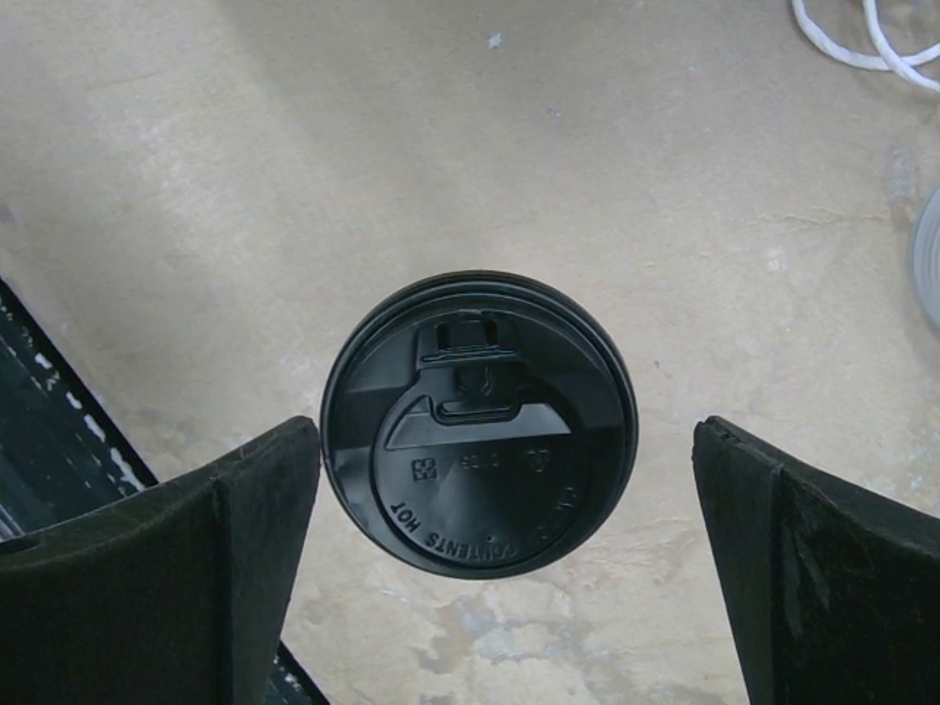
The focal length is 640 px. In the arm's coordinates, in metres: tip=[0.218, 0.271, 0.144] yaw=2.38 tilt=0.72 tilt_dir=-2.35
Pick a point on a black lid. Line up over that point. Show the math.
Black lid: at (481, 425)
Where the gripper would land: (505, 408)
Error right in the image ~ -0.006 m
Error up in the image ~ -0.005 m
Image right, in the arm's axes = (cos(yaw), sin(yaw)) = (cos(2.38), sin(2.38)) = (-0.724, 0.690)
Image up, in the arm's axes = (-sin(yaw), cos(yaw)) = (-0.690, -0.724)
Move = error right * image right + error up * image up = -0.006 * (-0.724, 0.690) + (-0.005) * (-0.690, -0.724) = (0.008, -0.001) m
Goal = tip + move = (0.218, 0.271) + (0.008, -0.001) = (0.226, 0.270) m
Length of the move = sqrt(0.008**2 + (-0.001)**2) = 0.008 m
Lined up before the move (within 0.02 m)? 0.008 < 0.02, so yes
